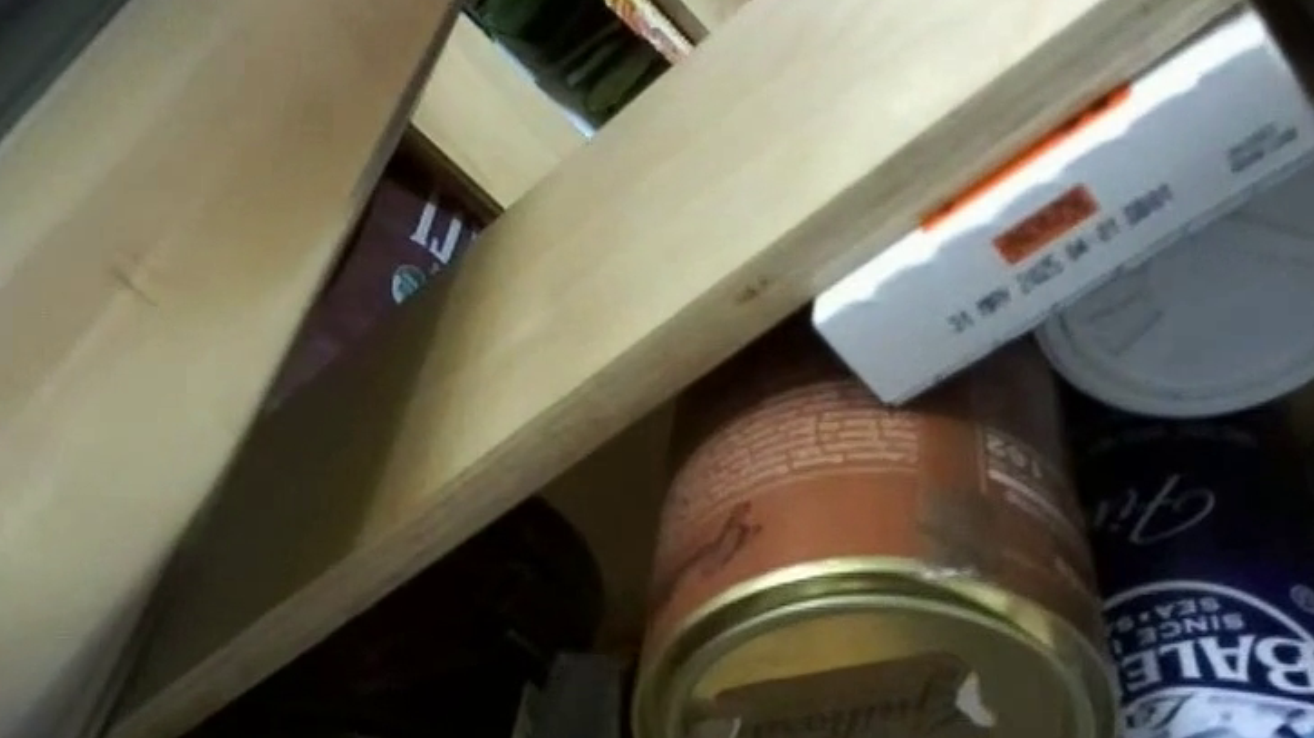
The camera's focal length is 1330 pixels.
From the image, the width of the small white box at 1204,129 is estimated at 2.1 centimetres.
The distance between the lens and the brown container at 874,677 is 20.5 centimetres.
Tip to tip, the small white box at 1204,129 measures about 7.1 centimetres.
